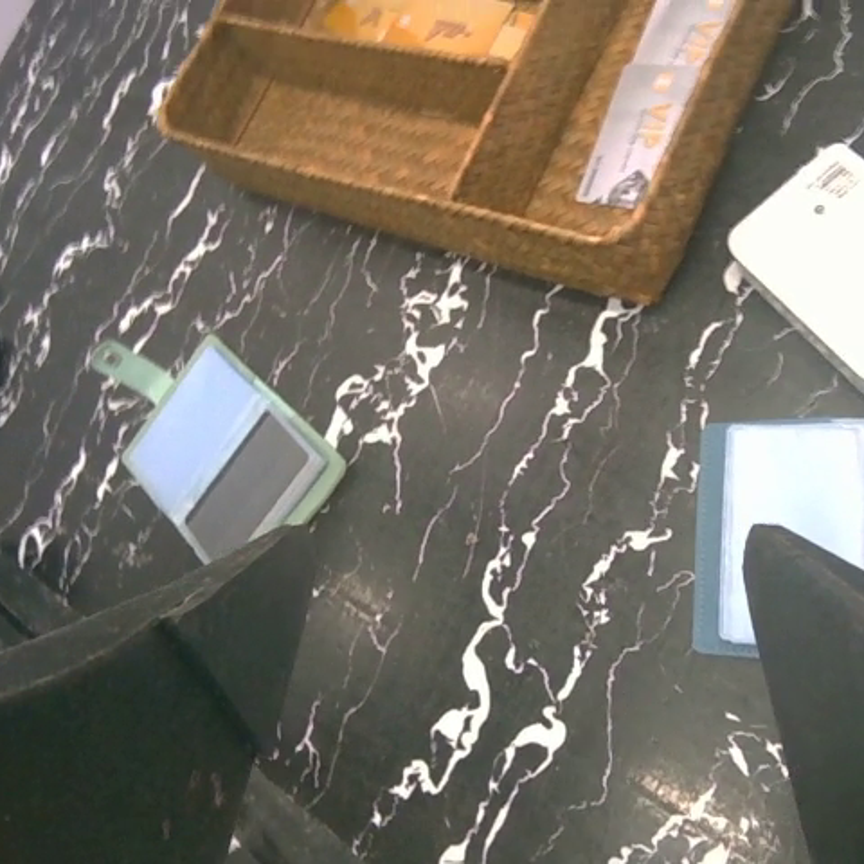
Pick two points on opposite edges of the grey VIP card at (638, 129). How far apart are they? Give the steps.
True span ≈ 8.4 cm
Endpoints: (608, 204), (663, 67)
Span in the image = √((663 − 608)² + (204 − 67)²) = 148 px
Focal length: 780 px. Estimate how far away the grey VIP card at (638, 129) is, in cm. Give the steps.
Depth = focal length × true span / span in the image = 780 × 8.4 / 148 = 44.3 cm
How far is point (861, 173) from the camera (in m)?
0.347
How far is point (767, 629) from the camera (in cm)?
13.3
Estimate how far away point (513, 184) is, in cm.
42.4
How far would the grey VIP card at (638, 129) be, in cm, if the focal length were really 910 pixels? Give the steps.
Depth = focal length × true span / span in the image = 910 × 8.4 / 148 = 51.6 cm
